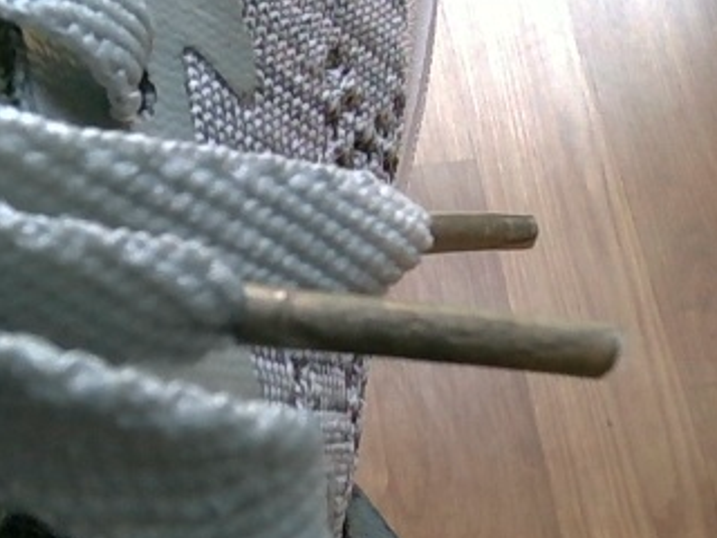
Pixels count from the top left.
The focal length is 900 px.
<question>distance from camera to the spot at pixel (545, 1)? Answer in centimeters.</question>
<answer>The camera is 76 centimeters from the spot at pixel (545, 1).</answer>
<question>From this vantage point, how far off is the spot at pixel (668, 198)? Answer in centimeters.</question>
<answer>It's 69 centimeters away.</answer>
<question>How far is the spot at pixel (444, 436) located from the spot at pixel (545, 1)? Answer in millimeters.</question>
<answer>Close to 374 millimeters.</answer>
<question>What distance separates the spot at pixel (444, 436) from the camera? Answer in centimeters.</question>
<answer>The spot at pixel (444, 436) sits about 60 centimeters away.</answer>
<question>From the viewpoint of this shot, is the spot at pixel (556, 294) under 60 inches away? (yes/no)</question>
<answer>Yes.</answer>
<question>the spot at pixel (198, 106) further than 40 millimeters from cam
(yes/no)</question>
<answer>Yes.</answer>
